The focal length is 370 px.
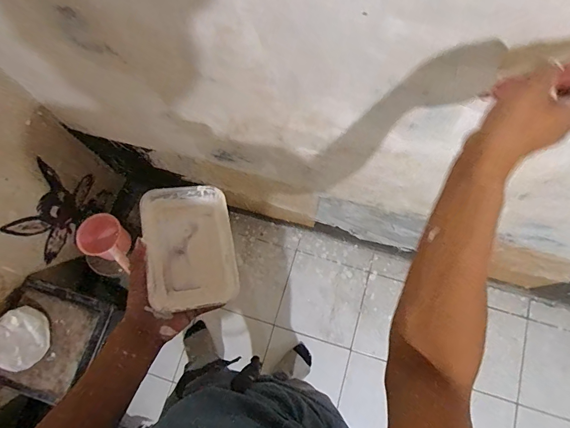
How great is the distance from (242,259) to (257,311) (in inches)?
7.82

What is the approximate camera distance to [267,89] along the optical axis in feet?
2.081

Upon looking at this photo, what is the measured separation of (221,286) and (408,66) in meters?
0.389

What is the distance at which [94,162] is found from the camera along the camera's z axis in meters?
1.212

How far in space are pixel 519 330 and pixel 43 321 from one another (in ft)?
4.934

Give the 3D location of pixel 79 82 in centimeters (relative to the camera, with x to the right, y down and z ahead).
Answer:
(-50.1, -31.9, 90.6)

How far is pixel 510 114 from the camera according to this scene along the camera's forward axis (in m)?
0.333

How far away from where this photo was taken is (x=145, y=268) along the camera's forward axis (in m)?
0.477

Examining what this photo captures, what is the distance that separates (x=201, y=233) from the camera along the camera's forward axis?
1.790 feet

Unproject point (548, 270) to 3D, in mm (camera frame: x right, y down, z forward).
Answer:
(763, 165, 1077)

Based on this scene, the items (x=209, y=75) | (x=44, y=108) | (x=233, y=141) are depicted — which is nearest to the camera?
(x=209, y=75)

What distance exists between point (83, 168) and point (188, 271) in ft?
2.783

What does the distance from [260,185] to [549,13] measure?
81.6 centimetres

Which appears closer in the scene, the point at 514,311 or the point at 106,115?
the point at 106,115

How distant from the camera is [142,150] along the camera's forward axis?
1.115 metres

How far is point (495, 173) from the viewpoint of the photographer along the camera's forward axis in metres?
0.344

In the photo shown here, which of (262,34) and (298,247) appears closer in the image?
(262,34)

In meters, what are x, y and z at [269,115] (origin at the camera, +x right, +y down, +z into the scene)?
(-0.030, -0.189, 0.711)

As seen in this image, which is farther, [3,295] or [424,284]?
[3,295]

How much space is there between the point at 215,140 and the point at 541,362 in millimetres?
1309

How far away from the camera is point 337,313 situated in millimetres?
1377

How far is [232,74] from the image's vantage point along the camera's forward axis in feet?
2.022

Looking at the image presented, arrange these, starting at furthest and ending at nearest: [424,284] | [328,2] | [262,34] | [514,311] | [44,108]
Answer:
1. [514,311]
2. [44,108]
3. [262,34]
4. [328,2]
5. [424,284]
